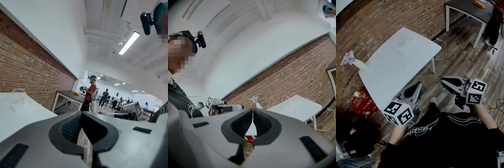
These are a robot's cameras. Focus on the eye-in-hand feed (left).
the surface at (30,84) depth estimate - 2.2 ft
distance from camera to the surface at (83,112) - 0.3 ft
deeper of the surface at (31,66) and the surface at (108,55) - the surface at (108,55)
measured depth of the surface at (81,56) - 7.3 ft
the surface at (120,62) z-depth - 10.4 ft
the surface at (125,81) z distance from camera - 10.5 ft
